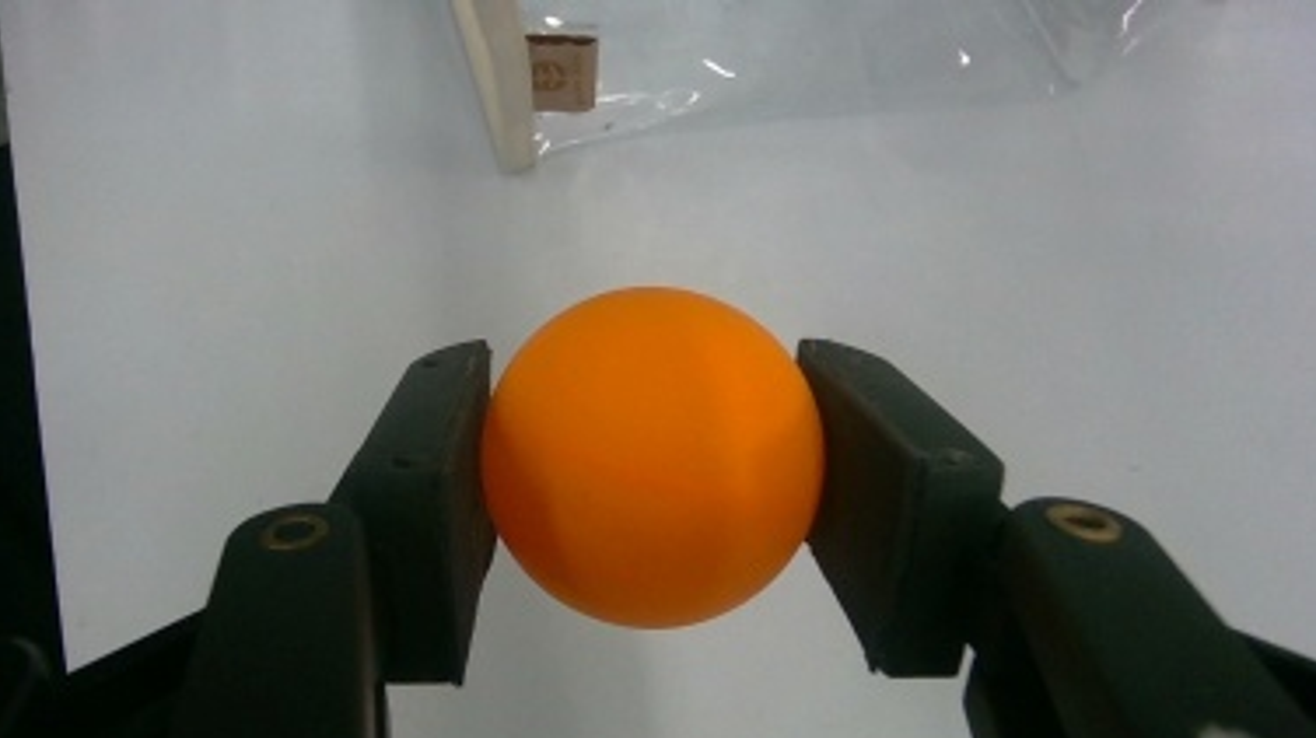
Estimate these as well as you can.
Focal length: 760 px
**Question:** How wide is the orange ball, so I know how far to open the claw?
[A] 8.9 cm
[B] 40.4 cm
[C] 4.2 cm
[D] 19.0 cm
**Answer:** [C]

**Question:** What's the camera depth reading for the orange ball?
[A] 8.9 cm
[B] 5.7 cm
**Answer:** [A]

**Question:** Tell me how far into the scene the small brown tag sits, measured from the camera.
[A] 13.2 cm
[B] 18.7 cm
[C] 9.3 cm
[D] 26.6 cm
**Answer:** [B]

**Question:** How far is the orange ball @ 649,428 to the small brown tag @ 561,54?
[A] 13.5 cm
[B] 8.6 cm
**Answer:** [A]

